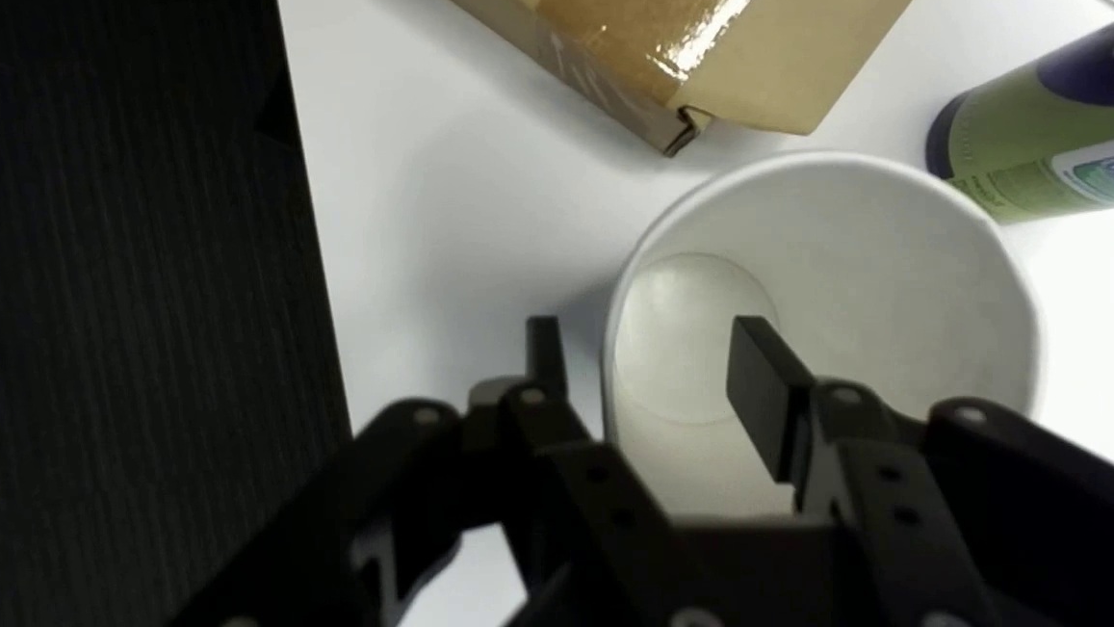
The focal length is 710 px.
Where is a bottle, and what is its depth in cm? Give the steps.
Location: (1038, 142)
Opposite edges: (1021, 67), (1044, 216)
Span in the image = √((1044 − 1021)² + (216 − 67)²) = 151 px
Actual span ≈ 4.8 cm
Depth = focal length × actual span ÷ span in the image = 710 × 4.8 ÷ 151 = 22.6 cm
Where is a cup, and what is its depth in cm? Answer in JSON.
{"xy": [893, 251], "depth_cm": 17.0}
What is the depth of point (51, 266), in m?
1.006
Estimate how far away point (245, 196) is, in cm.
100.3
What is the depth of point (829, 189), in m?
0.161
